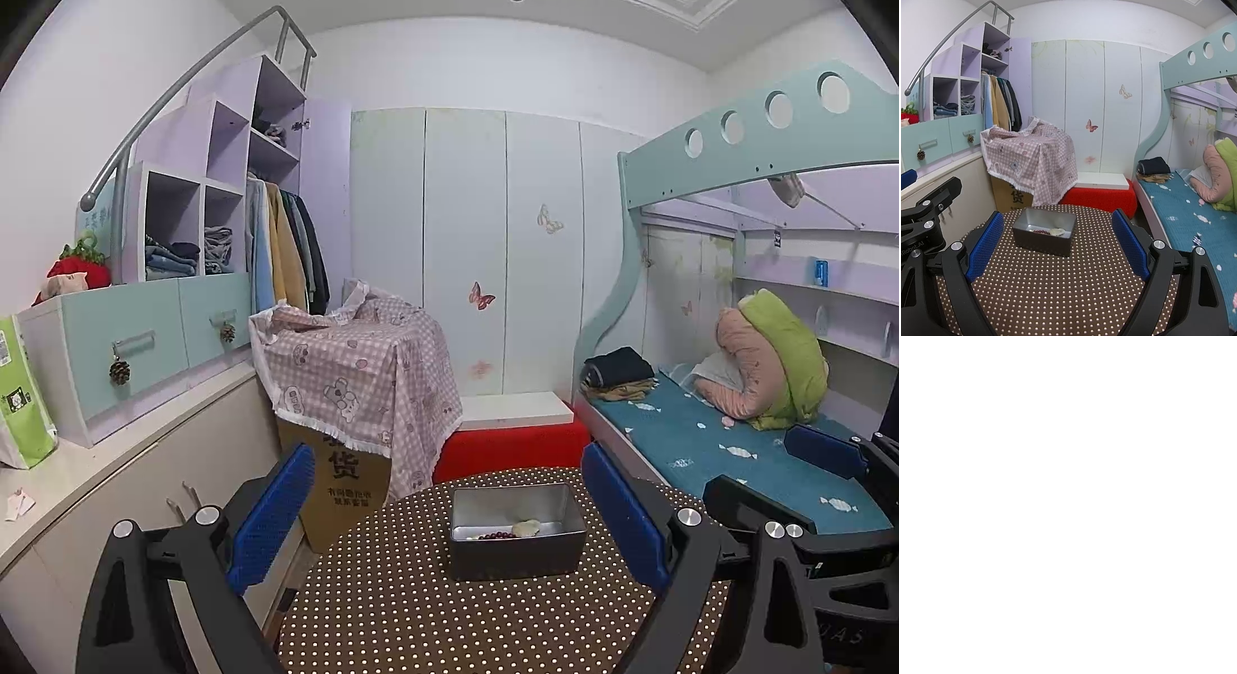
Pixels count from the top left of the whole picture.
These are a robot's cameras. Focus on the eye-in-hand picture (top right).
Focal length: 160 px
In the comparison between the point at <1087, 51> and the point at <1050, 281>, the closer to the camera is the point at <1050, 281>.
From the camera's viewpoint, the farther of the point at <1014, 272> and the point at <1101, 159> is the point at <1101, 159>.
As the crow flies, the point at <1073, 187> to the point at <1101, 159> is 1.5 feet.
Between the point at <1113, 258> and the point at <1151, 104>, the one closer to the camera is the point at <1113, 258>.
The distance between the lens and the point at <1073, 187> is 4.9 feet.
